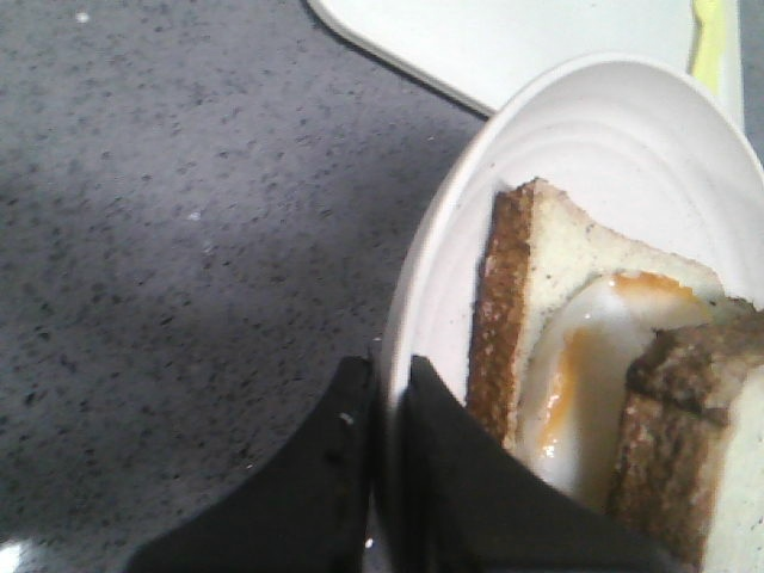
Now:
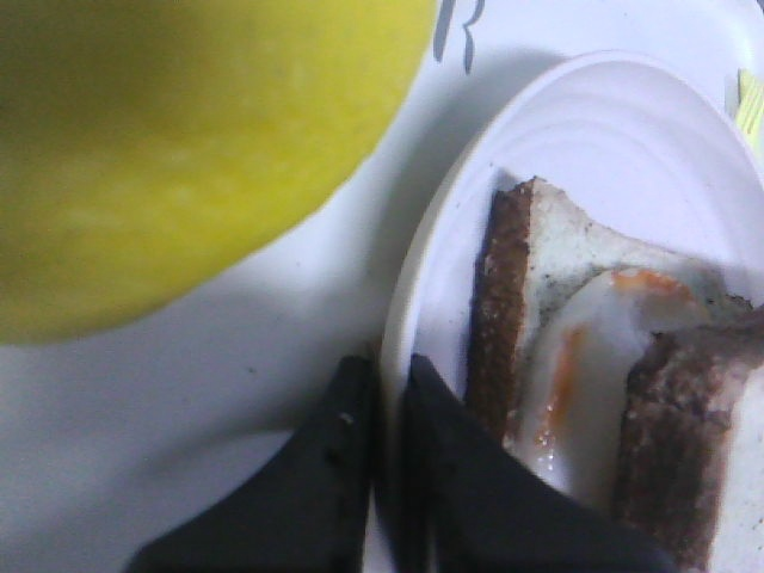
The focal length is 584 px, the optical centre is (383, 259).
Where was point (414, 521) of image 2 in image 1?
on the gripper
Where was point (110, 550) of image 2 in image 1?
out of view
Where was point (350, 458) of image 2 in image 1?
on the gripper
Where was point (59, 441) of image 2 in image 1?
out of view
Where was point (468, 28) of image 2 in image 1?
out of view
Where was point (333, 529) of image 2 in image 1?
on the gripper
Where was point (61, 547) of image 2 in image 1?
out of view
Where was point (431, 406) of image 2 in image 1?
on the gripper
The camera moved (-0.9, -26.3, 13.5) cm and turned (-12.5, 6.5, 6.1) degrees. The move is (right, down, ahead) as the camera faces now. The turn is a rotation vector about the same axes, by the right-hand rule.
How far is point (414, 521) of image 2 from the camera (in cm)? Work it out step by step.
In image 1: it moves with the camera, so can't triangulate
Estimated depth ≈ 9.7 cm
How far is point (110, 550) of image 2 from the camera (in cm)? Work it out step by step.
In image 1: out of view, so can't triangulate
Estimated depth ≈ 10.1 cm
